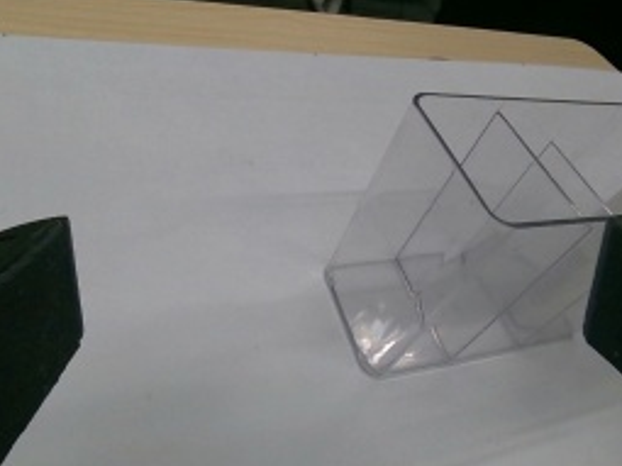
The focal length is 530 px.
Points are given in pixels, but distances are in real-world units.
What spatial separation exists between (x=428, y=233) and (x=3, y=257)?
0.14 m

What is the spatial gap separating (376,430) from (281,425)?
0.126 ft

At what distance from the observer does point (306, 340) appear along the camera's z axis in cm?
22.6

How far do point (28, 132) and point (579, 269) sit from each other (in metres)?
0.25

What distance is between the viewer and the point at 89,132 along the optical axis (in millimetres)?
266

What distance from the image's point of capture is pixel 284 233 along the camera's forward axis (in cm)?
26.1

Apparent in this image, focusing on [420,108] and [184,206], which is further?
[184,206]

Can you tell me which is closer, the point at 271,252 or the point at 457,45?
the point at 271,252

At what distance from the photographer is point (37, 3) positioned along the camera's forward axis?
1.168 ft

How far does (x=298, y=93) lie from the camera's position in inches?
13.42

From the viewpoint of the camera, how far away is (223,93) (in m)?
0.32

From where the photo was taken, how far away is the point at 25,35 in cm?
33.1

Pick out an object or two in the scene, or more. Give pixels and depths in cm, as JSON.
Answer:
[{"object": "box", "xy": [498, 242], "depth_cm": 15.6}]

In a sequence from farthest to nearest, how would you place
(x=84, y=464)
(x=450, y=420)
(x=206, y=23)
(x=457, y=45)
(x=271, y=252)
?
1. (x=457, y=45)
2. (x=206, y=23)
3. (x=271, y=252)
4. (x=450, y=420)
5. (x=84, y=464)

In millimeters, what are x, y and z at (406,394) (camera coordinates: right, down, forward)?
(40, 68, 223)

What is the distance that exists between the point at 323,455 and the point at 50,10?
337 millimetres

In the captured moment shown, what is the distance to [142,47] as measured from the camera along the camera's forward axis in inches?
12.76

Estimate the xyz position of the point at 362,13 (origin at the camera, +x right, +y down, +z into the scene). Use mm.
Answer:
(173, -747, 1800)
